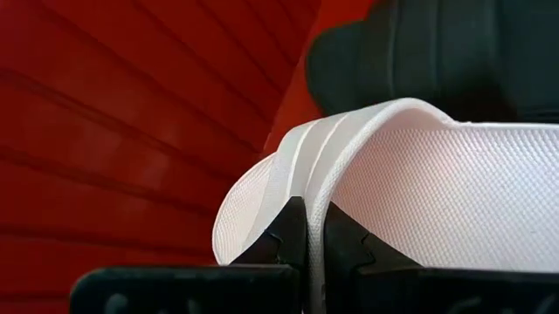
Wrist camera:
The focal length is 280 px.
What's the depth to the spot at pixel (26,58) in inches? 5.0 inches.
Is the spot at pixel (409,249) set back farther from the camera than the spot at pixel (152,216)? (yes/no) No.
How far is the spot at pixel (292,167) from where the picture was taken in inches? 5.5 inches.
